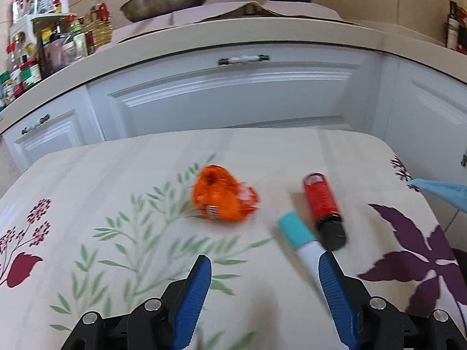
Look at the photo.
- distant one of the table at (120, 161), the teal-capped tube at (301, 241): table
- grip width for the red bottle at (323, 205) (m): 0.023
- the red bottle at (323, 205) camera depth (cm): 17.7
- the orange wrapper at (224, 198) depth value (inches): 6.9
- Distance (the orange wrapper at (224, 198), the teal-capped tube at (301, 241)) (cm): 6.7
